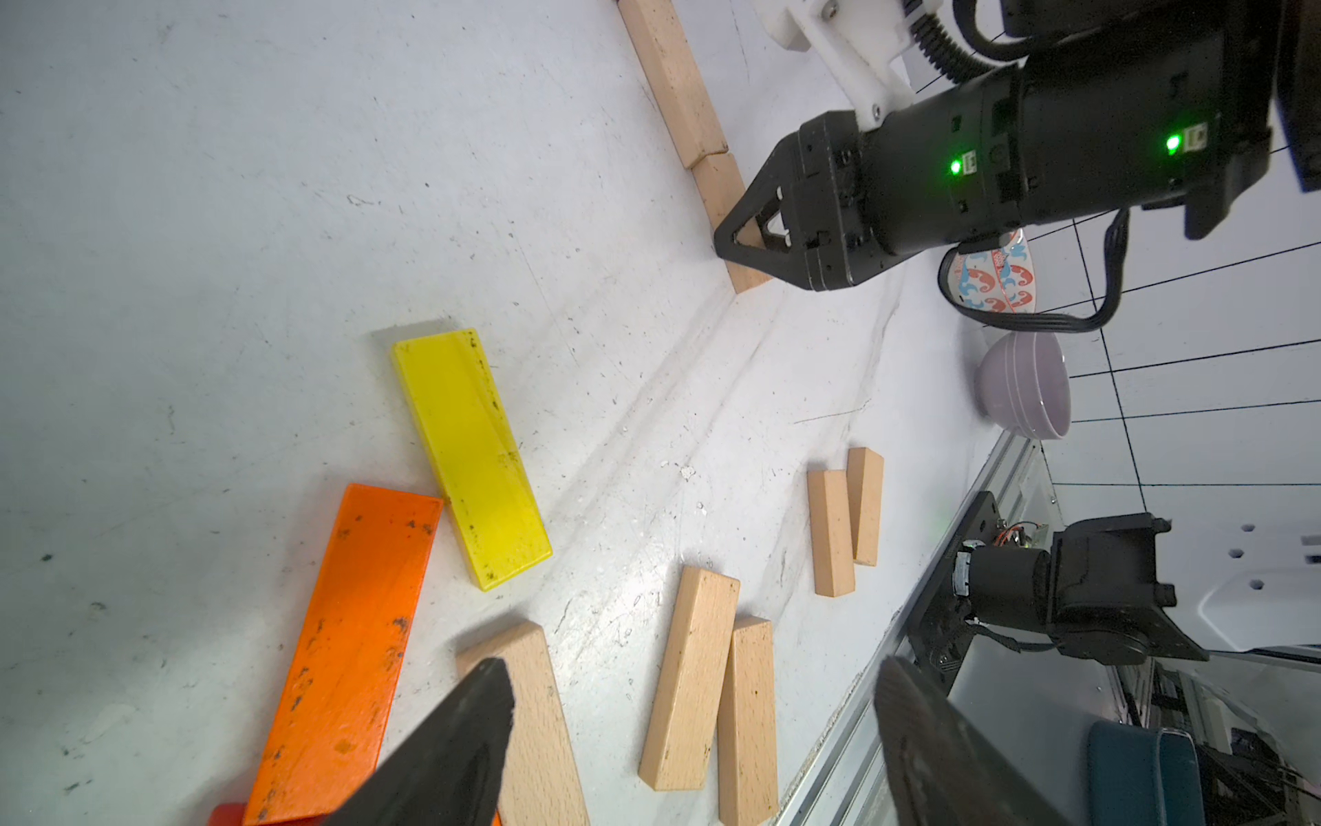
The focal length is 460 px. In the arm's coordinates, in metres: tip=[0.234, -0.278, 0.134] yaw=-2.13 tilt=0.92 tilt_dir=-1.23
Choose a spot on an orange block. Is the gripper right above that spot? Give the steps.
Orange block: pixel (327, 732)
Where the gripper would land: (498, 599)
Offset right in the image ≈ -0.051 m
Offset up in the image ≈ -0.027 m
Image right, in the arm's axes = (cos(yaw), sin(yaw)) = (cos(-2.13), sin(-2.13)) = (-0.531, -0.848)
Image up, in the arm's axes = (-sin(yaw), cos(yaw)) = (0.848, -0.531)
Move = offset right × image right + offset up × image up = -0.051 × (-0.531, -0.848) + (-0.027) × (0.848, -0.531) = (0.004, 0.058) m
Target = tip + move = (0.234, -0.278) + (0.004, 0.058) = (0.238, -0.220) m
Distance to move = √(0.004² + 0.058²) = 0.058 m
Lined up (within 0.02 m)? 0.058 ≥ 0.02, so no
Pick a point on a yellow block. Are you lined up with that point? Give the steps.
Yellow block: pixel (442, 365)
Where the gripper would land: (498, 599)
Offset right in the image ≈ -0.031 m
Offset up in the image ≈ 0.081 m
Image right, in the arm's axes = (cos(yaw), sin(yaw)) = (cos(-2.13), sin(-2.13)) = (-0.531, -0.848)
Image up, in the arm's axes = (-sin(yaw), cos(yaw)) = (0.848, -0.531)
Move = offset right × image right + offset up × image up = -0.031 × (-0.531, -0.848) + 0.081 × (0.848, -0.531) = (0.085, -0.017) m
Target = tip + move = (0.234, -0.278) + (0.085, -0.017) = (0.319, -0.295) m
Distance to move = √(0.085² + (-0.017)²) = 0.087 m
Lined up (within 0.02 m)? 0.087 ≥ 0.02, so no
